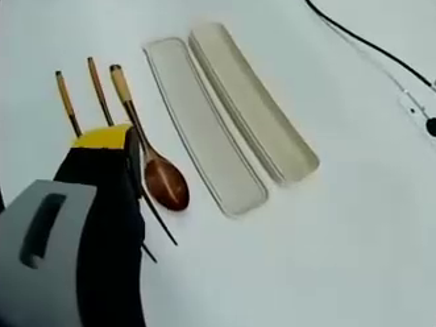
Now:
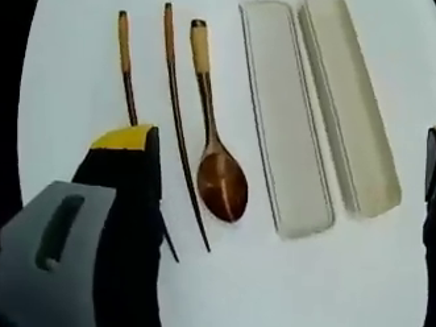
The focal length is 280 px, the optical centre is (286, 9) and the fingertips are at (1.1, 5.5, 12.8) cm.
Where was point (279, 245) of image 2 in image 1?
[228, 223]
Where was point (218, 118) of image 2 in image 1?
[146, 133]
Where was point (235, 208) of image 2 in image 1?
[181, 200]
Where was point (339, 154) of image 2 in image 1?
[252, 141]
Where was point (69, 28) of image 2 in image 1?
[19, 92]
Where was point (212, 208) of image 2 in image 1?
[164, 203]
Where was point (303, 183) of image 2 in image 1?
[231, 170]
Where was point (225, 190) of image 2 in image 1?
[169, 187]
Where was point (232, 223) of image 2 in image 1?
[182, 211]
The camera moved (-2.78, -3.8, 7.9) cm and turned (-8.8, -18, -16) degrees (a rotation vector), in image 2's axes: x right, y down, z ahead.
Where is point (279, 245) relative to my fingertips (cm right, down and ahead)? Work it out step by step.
Same point in image 1: (228, 223)
Lens distortion: too large to triangulate
Estimated depth ≈ 17.8 cm
Right of the camera ≈ -0.6 cm
Down from the camera ≈ 20.6 cm
Offset = (right, down, depth) − fingertips = (-0.6, 20.6, 17.8) − (1.1, 5.5, 12.8) = (-1.7, 15.1, 5.0) cm
Between the fingers? no
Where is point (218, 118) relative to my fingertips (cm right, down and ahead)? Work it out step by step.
Same point in image 1: (146, 133)
Lens distortion: too large to triangulate
Estimated depth ≈ 22.7 cm
Right of the camera ≈ -6.0 cm
Down from the camera ≈ 9.5 cm
Offset = (right, down, depth) − fingertips = (-6.0, 9.5, 22.7) − (1.1, 5.5, 12.8) = (-7.1, 4.0, 9.9) cm
Between the fingers? no
